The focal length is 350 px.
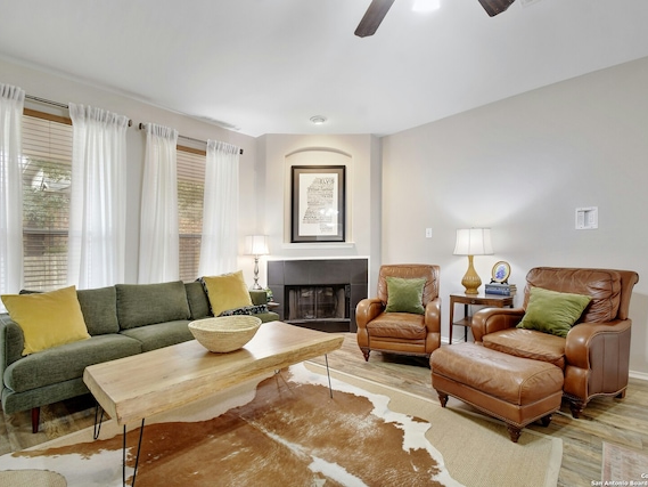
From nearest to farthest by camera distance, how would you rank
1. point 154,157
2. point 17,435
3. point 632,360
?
point 17,435
point 632,360
point 154,157

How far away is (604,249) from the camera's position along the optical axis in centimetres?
315

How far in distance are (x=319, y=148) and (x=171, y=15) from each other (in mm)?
2606

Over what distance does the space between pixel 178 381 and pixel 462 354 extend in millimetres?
1767

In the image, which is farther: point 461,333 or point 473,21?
point 461,333

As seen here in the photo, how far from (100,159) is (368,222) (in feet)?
10.1

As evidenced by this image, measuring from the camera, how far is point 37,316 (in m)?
2.44

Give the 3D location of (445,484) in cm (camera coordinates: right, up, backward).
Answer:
(57, -112, -165)

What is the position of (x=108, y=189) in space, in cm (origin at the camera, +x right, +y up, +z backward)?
(-203, 51, -333)

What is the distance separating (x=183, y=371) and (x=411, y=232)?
3.41 m

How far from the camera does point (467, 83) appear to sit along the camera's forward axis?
3.35 meters

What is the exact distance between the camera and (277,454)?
74.3 inches

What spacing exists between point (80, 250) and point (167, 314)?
948mm

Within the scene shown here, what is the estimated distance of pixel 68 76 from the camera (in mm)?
3154

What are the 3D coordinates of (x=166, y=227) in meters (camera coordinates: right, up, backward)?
(-1.69, 0.17, -3.80)

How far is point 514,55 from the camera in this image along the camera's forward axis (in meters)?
2.86

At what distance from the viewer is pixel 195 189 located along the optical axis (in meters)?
4.20

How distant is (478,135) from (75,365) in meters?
4.28

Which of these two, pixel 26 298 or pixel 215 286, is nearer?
pixel 26 298

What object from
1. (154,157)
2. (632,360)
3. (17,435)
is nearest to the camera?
(17,435)

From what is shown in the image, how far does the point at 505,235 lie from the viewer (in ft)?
12.4

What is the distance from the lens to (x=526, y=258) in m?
3.62

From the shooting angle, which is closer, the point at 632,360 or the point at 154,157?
the point at 632,360
